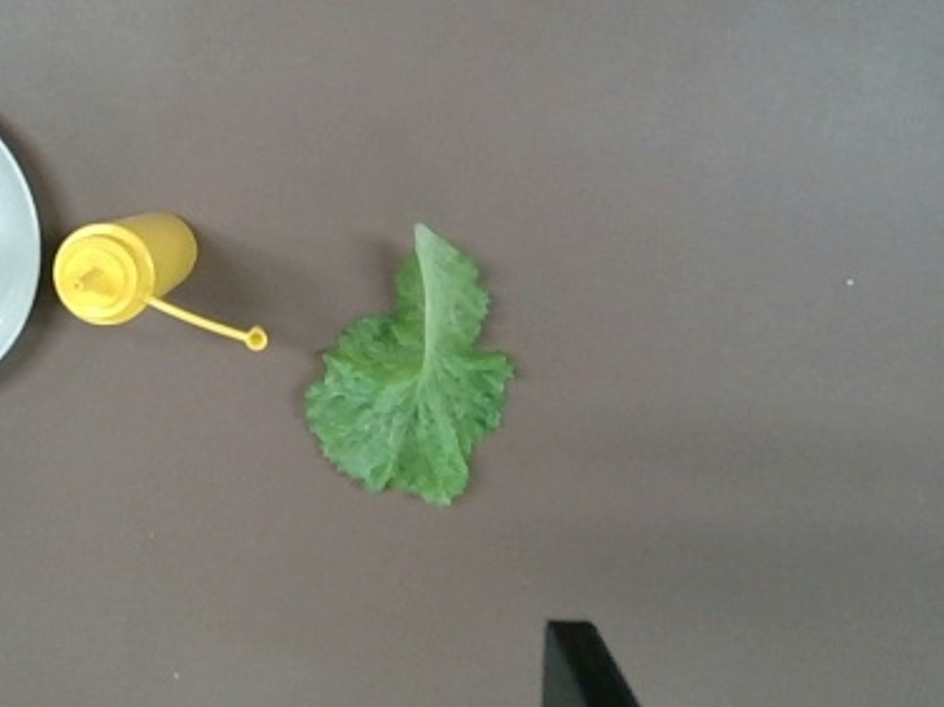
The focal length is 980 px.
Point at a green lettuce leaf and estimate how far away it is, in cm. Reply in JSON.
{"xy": [406, 398], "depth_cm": 57.9}
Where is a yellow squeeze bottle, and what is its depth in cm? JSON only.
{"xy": [114, 270], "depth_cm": 44.3}
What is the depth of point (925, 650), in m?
0.614
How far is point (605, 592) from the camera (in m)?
0.614
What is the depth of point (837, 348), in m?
0.589
